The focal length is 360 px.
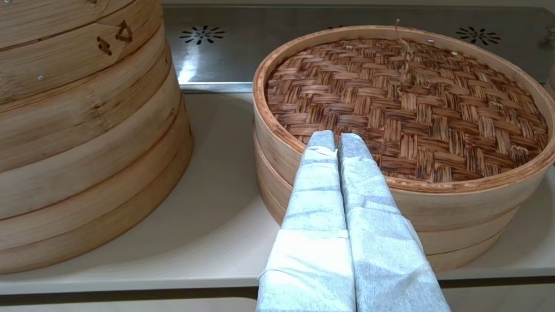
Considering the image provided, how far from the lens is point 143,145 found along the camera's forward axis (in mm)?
327

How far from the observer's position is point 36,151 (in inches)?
10.25

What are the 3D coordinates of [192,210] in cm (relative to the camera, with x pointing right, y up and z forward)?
(-8.5, -5.6, 36.6)

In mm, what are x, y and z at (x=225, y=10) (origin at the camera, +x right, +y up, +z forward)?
(-94, 271, 666)

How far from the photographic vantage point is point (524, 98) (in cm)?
30.7

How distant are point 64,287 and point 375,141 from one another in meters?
0.295

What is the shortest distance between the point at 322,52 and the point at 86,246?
0.296 meters

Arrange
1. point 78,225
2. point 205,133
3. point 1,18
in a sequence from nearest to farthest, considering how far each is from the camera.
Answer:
point 1,18 < point 78,225 < point 205,133

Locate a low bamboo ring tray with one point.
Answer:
(446, 239)

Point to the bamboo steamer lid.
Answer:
(408,108)

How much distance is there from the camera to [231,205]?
0.366 metres

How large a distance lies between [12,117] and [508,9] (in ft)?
2.665

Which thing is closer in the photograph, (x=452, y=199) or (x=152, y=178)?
(x=452, y=199)

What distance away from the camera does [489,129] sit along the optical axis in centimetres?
27.2

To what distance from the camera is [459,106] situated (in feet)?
0.949

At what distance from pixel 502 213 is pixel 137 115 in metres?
0.306

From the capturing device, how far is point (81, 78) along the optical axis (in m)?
0.258

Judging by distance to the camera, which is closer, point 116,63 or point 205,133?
point 116,63

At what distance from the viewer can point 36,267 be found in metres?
0.327
